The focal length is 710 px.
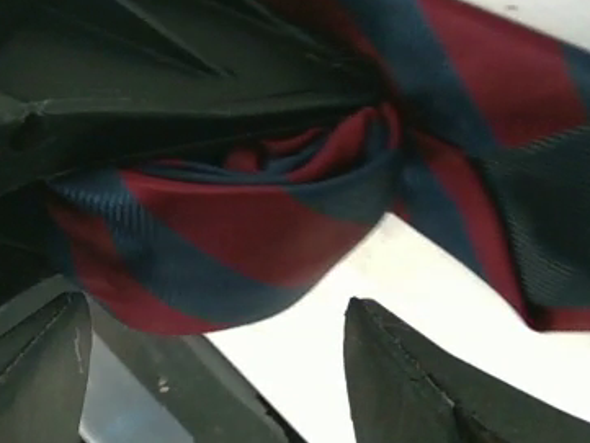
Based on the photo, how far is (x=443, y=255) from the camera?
0.193 m

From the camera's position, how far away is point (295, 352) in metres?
0.293

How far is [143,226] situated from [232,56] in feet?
0.143

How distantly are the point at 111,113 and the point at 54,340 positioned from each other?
43mm

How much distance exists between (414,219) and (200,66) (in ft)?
0.232

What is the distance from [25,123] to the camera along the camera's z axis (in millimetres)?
121

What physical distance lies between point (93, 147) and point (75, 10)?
35 millimetres

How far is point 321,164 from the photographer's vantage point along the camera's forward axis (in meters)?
0.148

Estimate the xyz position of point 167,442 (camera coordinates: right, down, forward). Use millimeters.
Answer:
(-102, 175, 554)

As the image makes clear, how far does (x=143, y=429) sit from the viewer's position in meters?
0.588

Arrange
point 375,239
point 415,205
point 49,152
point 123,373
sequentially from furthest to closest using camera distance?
point 123,373 > point 375,239 > point 415,205 > point 49,152

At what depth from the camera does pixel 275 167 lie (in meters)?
0.148

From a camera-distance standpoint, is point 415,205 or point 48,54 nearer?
point 48,54

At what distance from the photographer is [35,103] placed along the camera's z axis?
0.122 metres

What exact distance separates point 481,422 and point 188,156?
0.085 m

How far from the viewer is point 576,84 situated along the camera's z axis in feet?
0.437

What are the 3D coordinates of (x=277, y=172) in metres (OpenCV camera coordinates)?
(-0.004, -0.010, 0.146)

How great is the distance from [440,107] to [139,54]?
0.065m

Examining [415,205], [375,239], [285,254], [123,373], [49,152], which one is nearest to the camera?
[49,152]

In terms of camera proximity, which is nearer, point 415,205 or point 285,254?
point 285,254

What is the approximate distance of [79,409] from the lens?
13.1 centimetres

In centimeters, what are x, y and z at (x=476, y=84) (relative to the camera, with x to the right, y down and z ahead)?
(3.6, -2.8, 14.7)
